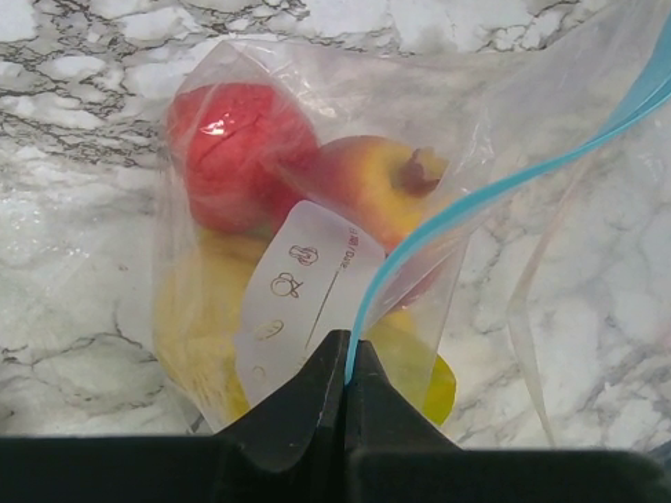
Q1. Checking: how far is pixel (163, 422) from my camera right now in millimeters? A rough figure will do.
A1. The image puts pixel (163, 422) at a depth of 285 millimeters.

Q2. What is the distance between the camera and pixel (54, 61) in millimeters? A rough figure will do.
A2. Seen from the camera, pixel (54, 61) lies at a depth of 254 millimeters.

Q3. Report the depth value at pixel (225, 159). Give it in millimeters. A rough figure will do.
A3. From where the picture was taken, pixel (225, 159) is about 240 millimeters away.

